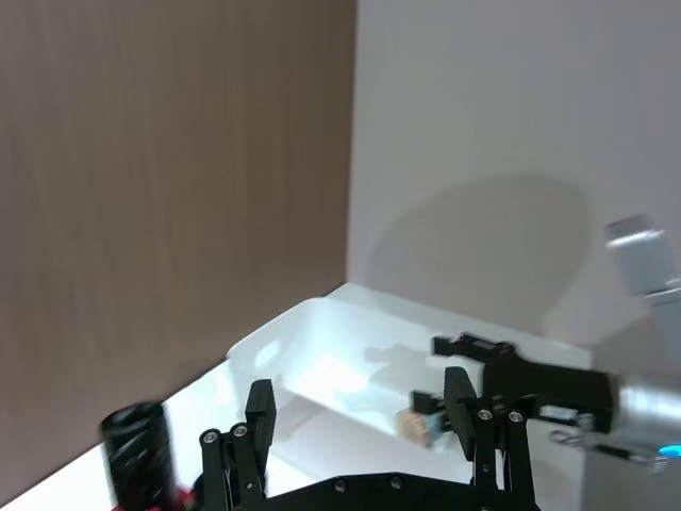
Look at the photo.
Distance, the surface at [101, 260] to the surface at [186, 217]?
Answer:
about 4.6 inches
Distance, the surface at [460, 231] to the surface at [277, 484]?
Answer:
about 20.6 inches
Distance, the surface at [77, 442] to the surface at [658, 268]?
Answer:
about 22.9 inches
How far away from the viewer does the surface at [77, 442] sit?
Answer:
about 18.6 inches
Find the distance between the surface at [101, 260] and the camera.
Answer:
about 17.8 inches
What's the depth to the surface at [277, 484]?
Answer:
about 17.8 inches
Which is further into the scene, the surface at [186, 217] or the surface at [460, 231]?
Answer:
the surface at [460, 231]
